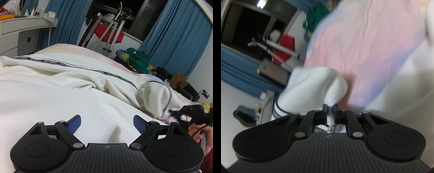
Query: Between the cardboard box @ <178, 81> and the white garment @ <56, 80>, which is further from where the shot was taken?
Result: Of the white garment @ <56, 80> and the cardboard box @ <178, 81>, the one sitting further away is the cardboard box.
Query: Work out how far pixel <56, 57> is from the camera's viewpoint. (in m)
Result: The camera depth at pixel <56, 57> is 0.336 meters.
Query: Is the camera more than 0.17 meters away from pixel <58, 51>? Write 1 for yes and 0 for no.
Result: 1
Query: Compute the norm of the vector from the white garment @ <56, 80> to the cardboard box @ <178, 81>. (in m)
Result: Between the white garment @ <56, 80> and the cardboard box @ <178, 81>, the distance is 2.049 meters.
